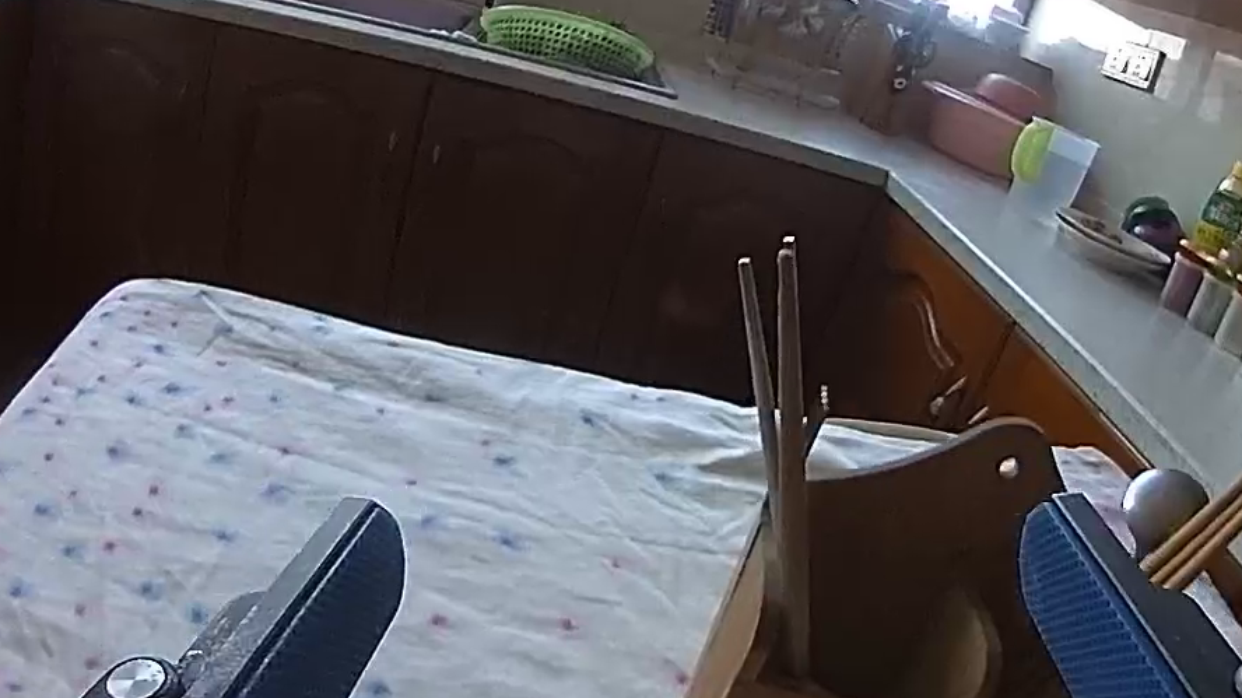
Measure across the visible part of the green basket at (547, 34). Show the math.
True span ≈ 28.8 cm
Edges: (482, 20), (654, 58)
Span in the image = sqrt((654 - 482)^2 + (58 - 20)^2) = 176 px
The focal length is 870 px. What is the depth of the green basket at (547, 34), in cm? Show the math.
Depth = focal length * true span / span in the image = 870 * 28.8 / 176 = 142.4 cm
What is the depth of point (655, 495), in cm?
47.5
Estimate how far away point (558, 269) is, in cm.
132.9
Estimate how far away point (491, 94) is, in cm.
121.0
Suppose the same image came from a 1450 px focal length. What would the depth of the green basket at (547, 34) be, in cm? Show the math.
Depth = focal length * true span / span in the image = 1450 * 28.8 / 176 = 237.3 cm
